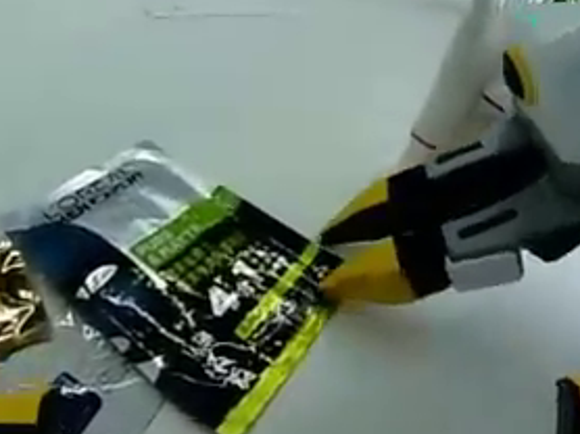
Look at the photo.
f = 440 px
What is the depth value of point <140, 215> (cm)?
23.3 centimetres

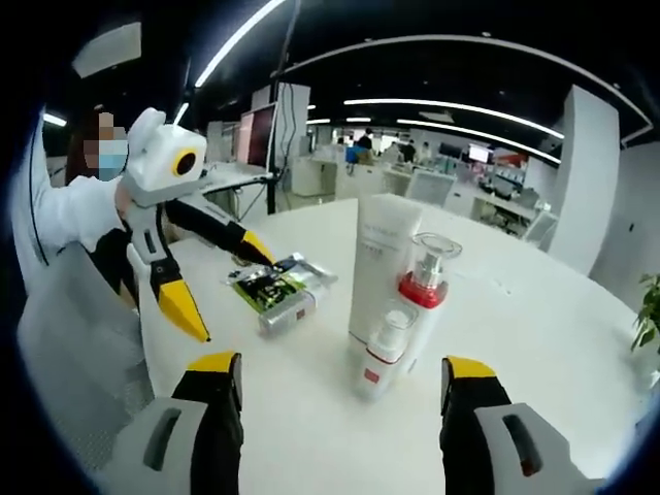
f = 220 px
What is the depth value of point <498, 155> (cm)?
383.8 centimetres

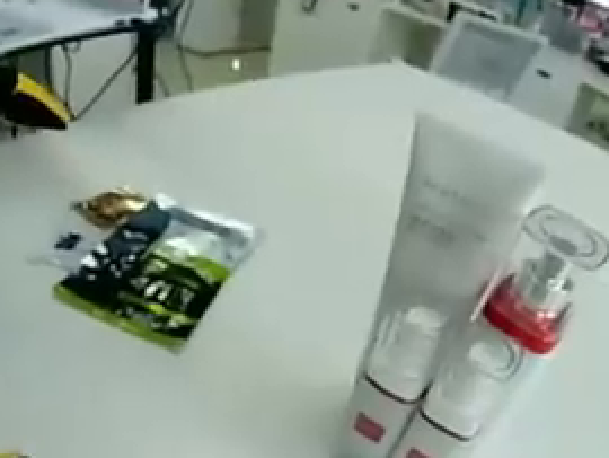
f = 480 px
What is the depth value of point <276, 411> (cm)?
27.6 centimetres

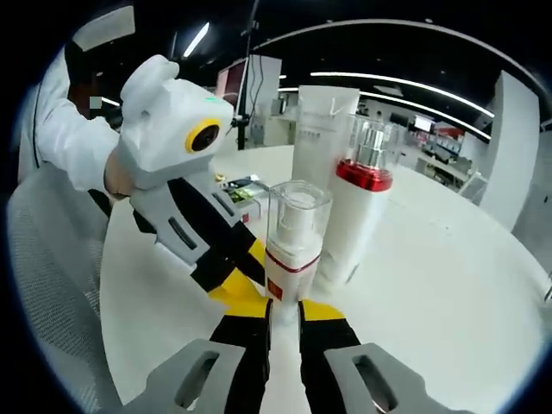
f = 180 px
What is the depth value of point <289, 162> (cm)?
55.8 centimetres

